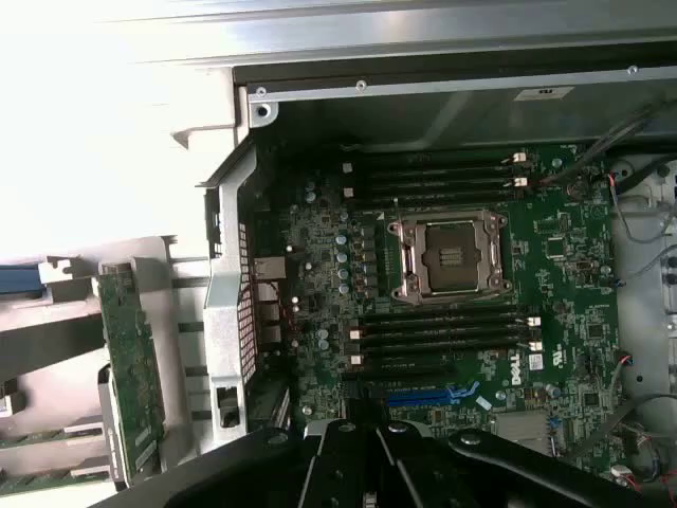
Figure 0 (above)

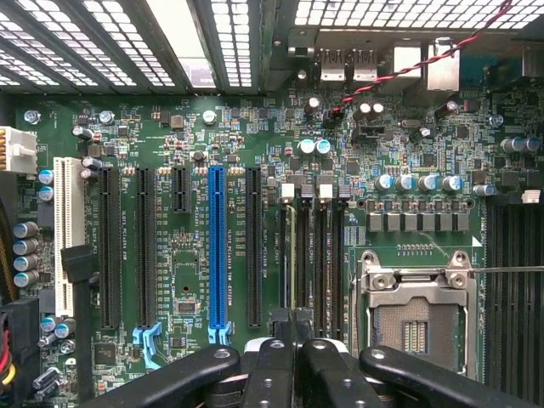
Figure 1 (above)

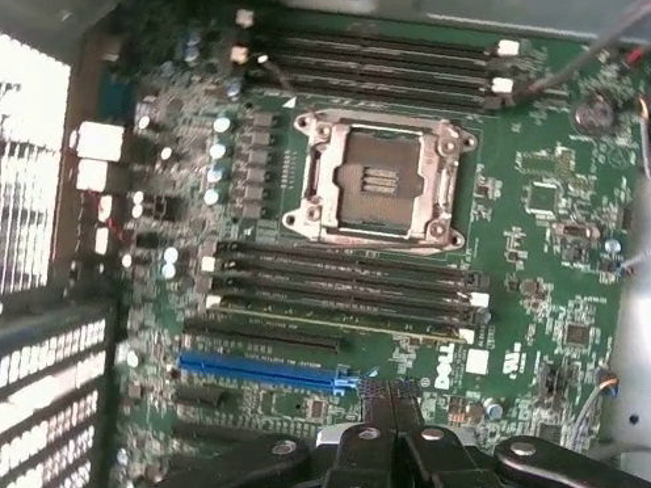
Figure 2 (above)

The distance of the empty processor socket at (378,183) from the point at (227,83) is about 10 centimeters.
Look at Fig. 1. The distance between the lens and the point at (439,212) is 20 centimeters.
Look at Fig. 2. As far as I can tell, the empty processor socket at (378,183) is 29 centimeters from the camera.
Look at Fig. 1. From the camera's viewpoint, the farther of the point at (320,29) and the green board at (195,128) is the green board at (195,128).
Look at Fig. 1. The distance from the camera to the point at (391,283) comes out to 20 centimeters.
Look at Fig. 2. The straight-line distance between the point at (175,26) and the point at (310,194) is 13 centimeters.
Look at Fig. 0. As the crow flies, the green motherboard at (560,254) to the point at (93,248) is 41 centimeters.
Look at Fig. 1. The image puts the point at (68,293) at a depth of 18 centimeters.
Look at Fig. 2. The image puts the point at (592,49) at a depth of 22 centimeters.
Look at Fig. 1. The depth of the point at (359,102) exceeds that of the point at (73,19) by 8 centimeters.
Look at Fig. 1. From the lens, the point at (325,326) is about 20 centimeters away.
